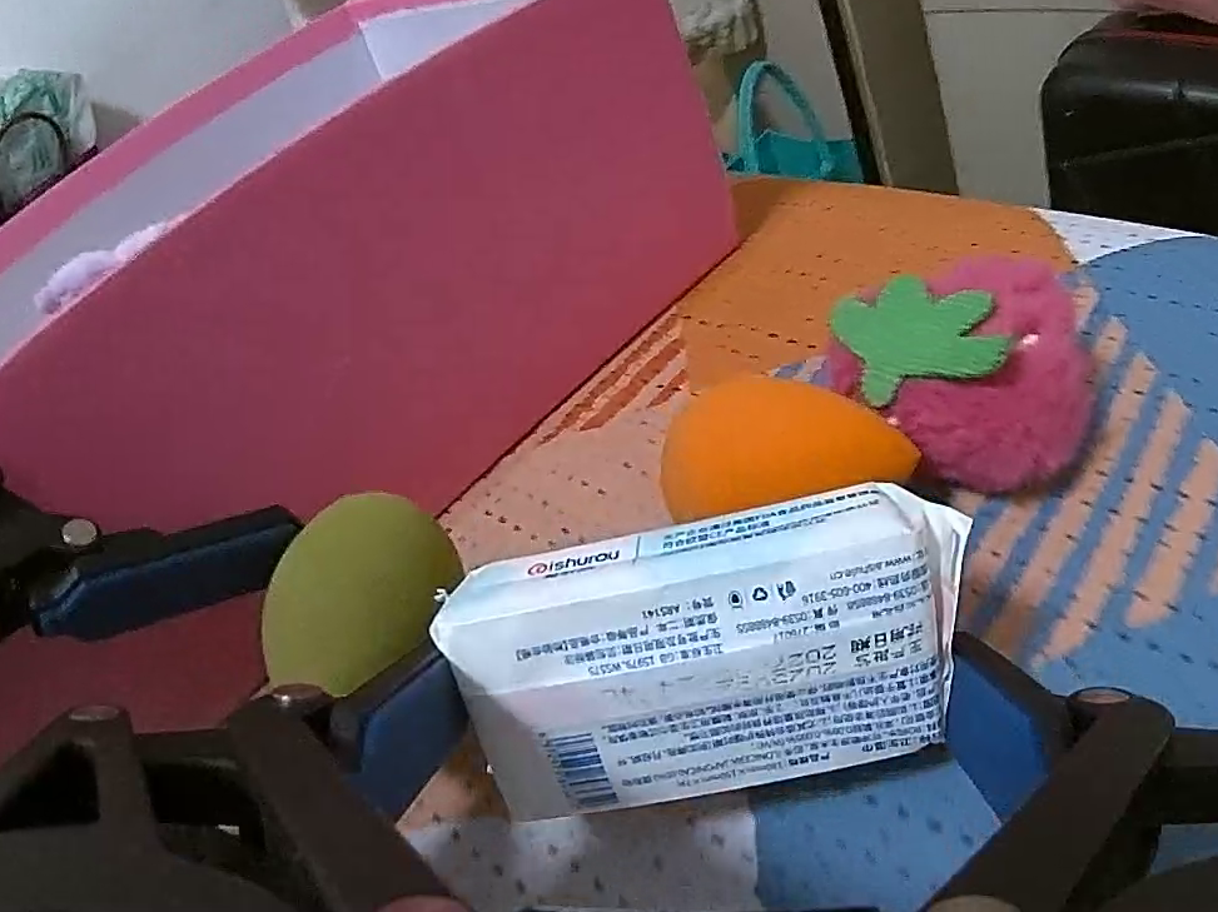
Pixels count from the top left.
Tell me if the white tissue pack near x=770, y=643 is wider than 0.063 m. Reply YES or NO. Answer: NO
